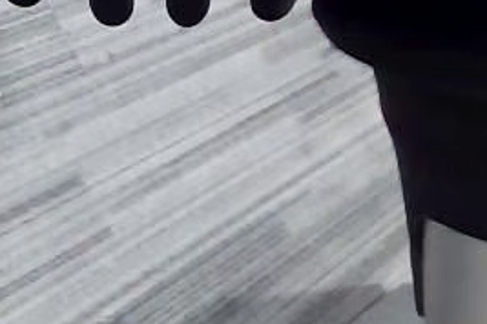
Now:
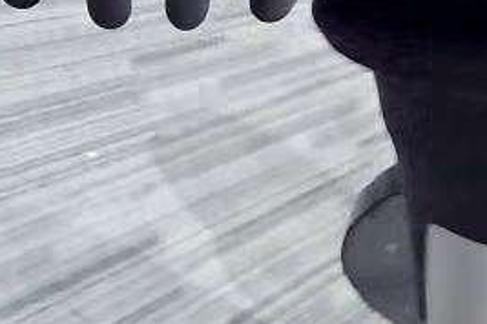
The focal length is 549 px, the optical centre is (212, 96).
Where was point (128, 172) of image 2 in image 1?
[38, 110]
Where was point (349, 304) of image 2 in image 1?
[311, 227]
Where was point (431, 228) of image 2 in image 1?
on the gripper
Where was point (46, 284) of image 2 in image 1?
out of view
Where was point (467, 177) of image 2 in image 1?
on the gripper
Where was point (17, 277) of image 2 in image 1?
out of view
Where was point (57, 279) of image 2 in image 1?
out of view
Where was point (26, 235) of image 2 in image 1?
out of view
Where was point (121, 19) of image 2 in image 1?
on the gripper
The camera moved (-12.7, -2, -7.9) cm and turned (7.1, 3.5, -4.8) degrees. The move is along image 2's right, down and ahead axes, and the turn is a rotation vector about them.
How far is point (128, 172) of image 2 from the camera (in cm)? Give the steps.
In image 1: (38, 110)
Lens distortion: small
With the camera's turn undone = (38, 110) rotated by (-7.1, -3.5, 4.8) degrees = (-5, 163)
Disparity in x = -5 - 128 = -133 px
Pixels from centre = -5 - 212 = -217 px
Depth = (focal length * move right - pixels from centre * move ahead) / disparity = (549 * (-12.7) - (-217) * (-7.9)) / (-133) = (-6972.3 - 1714.3) / (-133) = -8686.6 / (-133) = 65.3 cm
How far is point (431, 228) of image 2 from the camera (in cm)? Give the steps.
In image 1: it moves with the camera, so can't triangulate
Depth ≈ 8.1 cm
